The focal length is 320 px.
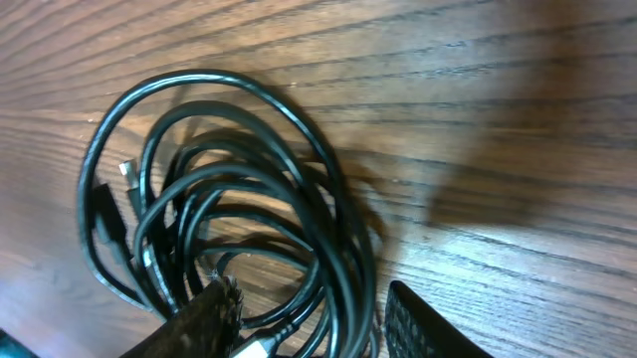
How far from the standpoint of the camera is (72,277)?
11.95 inches

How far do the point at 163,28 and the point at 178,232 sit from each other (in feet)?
0.288

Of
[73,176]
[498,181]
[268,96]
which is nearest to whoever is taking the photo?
[498,181]

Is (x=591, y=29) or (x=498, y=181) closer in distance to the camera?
(x=591, y=29)

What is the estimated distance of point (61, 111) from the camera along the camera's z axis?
0.194 m

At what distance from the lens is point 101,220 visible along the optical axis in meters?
0.150

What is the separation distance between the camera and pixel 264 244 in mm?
150

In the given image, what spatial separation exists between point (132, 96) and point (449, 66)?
0.119 metres

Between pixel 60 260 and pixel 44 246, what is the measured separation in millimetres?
24

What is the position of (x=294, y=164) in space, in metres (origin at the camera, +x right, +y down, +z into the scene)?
(-0.008, -0.004, 0.113)

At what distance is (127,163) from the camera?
17.6 centimetres

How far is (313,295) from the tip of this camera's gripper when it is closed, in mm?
39

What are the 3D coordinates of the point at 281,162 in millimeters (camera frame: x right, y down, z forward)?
(-12, -5, 115)

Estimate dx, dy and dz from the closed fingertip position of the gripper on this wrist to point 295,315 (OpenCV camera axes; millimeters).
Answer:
(-8, 24, 41)

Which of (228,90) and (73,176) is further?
(73,176)

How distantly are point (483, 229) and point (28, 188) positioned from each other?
1.106 ft

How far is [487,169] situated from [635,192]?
0.033 m

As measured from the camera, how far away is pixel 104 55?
0.154 metres

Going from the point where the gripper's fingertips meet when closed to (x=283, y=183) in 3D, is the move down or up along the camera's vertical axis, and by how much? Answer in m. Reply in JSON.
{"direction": "up", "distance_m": 0.033}

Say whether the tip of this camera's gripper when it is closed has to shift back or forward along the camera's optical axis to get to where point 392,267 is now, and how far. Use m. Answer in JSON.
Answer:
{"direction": "forward", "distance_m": 0.028}

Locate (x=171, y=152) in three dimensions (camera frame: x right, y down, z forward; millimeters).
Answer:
(-71, -12, 158)

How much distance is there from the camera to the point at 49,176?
23.8cm

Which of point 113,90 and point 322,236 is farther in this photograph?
point 113,90

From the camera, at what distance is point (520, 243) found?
97mm

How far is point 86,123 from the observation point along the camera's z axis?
18.6 cm

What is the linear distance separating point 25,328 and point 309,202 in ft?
2.079

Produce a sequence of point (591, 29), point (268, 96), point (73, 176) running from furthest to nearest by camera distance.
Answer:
point (73, 176) → point (268, 96) → point (591, 29)
